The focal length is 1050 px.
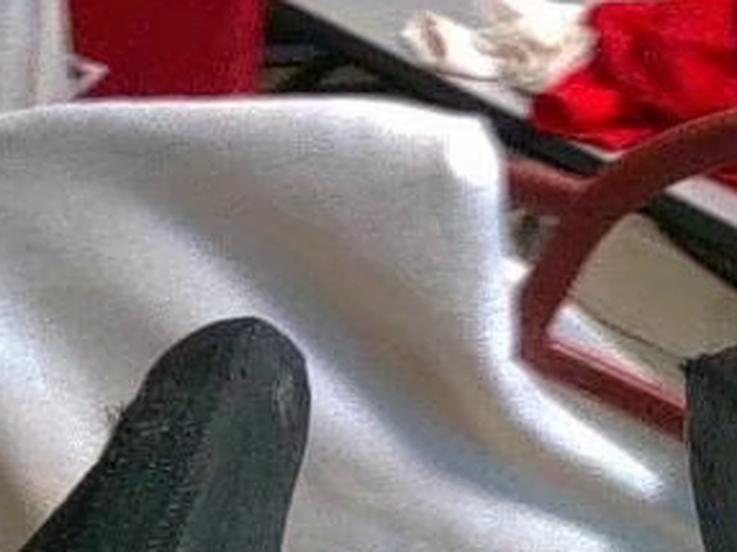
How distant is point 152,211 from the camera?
0.512ft

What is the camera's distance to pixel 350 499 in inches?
6.27

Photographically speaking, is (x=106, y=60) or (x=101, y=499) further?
(x=106, y=60)

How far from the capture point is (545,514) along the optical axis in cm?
15.8

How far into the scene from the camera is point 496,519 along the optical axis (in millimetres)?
157

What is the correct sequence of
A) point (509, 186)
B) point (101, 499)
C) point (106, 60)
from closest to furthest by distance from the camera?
point (101, 499) → point (509, 186) → point (106, 60)

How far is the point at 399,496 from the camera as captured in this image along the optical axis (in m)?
0.158

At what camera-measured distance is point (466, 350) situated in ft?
0.495

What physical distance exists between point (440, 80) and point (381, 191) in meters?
0.607

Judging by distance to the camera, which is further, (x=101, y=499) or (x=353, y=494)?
(x=353, y=494)

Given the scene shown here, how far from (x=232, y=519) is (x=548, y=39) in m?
0.734

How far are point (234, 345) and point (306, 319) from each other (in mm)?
60

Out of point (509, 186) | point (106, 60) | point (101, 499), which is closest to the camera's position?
point (101, 499)

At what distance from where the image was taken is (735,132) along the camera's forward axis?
0.441 feet

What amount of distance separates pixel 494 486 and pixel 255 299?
0.151ft

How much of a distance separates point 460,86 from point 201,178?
59.8 cm

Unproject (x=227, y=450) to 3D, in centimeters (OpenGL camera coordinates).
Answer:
(-1.1, -1.3, -7.8)

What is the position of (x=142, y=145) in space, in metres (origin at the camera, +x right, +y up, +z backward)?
(-0.033, 0.019, -0.155)

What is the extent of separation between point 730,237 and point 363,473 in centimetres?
52.6

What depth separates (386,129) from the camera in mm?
142

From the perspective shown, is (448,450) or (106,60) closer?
(448,450)

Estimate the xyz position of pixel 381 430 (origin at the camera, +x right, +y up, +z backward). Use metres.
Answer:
(0.002, -0.024, -0.158)

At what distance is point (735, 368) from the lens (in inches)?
3.50
